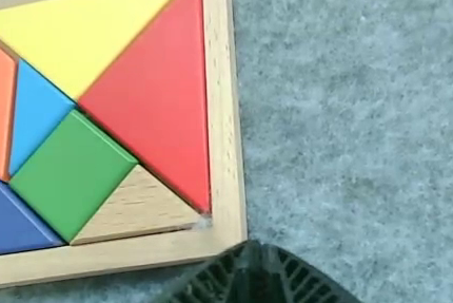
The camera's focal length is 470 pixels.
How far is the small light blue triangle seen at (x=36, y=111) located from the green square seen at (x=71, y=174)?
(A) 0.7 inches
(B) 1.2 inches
(B) 1.2 inches
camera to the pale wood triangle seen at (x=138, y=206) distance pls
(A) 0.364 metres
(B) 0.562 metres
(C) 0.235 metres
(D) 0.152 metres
(D) 0.152 metres
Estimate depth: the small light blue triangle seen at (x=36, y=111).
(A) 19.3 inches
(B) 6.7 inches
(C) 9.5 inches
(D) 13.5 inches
(B) 6.7 inches
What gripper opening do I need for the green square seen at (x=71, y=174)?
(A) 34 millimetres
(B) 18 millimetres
(A) 34 millimetres
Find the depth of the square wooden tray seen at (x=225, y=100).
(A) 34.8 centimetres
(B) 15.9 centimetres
(B) 15.9 centimetres
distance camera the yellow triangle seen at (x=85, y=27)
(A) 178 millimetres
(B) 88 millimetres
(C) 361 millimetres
(A) 178 millimetres
